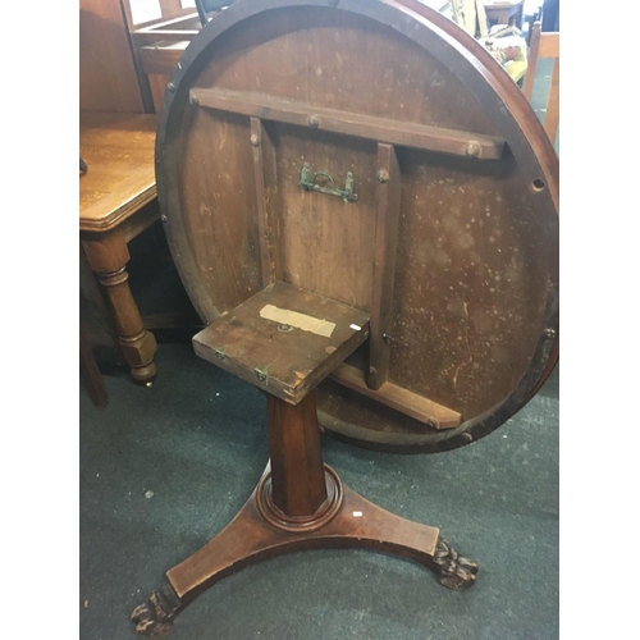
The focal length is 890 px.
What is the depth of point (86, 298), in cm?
305.9
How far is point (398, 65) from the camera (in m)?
1.86
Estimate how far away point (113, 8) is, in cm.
314.5
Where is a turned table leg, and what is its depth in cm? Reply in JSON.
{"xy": [122, 301], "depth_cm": 297.6}
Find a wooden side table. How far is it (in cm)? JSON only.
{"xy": [118, 218], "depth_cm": 272.4}
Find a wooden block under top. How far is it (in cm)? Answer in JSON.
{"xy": [283, 339], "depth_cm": 214.7}
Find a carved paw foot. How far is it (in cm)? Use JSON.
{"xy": [453, 567], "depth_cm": 247.5}
